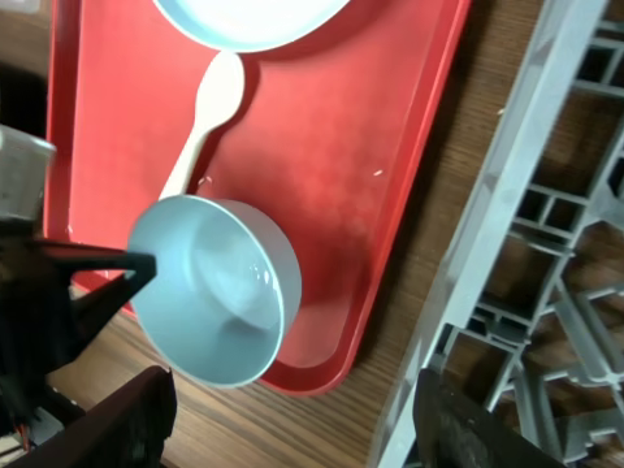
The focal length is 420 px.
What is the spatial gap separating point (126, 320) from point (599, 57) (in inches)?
15.31

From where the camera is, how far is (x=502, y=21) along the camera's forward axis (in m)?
0.225

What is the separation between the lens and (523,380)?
24.1cm

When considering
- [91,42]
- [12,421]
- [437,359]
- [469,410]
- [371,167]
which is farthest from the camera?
[12,421]

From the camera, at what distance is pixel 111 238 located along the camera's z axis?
1.177 feet

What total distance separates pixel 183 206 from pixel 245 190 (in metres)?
0.051

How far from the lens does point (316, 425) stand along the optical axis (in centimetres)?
32.5

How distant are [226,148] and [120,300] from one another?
125 millimetres

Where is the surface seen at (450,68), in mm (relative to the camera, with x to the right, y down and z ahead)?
(77, -93, 239)

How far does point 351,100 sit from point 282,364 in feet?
0.642

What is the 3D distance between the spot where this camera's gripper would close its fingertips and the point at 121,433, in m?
0.038

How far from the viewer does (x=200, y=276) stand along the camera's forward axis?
0.305m

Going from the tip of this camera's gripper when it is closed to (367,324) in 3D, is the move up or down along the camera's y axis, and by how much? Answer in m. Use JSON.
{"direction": "down", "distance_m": 0.027}

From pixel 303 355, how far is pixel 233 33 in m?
0.228

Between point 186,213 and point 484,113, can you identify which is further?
point 186,213

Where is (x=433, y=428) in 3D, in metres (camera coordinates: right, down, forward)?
(0.024, 0.038, 0.083)

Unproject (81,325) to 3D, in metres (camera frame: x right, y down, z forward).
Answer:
(-0.131, 0.052, 0.232)

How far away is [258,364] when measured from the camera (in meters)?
0.256

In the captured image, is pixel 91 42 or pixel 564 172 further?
pixel 91 42

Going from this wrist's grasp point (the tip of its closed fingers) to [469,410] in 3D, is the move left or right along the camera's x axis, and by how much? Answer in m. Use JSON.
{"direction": "right", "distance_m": 0.032}

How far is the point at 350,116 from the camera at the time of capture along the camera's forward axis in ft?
0.860

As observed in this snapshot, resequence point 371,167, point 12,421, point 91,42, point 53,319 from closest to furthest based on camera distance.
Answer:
point 53,319
point 371,167
point 91,42
point 12,421

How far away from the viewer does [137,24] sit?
0.304 m

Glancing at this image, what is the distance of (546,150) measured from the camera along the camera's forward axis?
22.9 cm

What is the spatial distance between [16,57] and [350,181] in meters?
0.327

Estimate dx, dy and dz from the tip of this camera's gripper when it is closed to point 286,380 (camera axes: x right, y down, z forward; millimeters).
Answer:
(-14, 73, 216)

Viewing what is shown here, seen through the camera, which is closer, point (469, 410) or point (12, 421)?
point (469, 410)
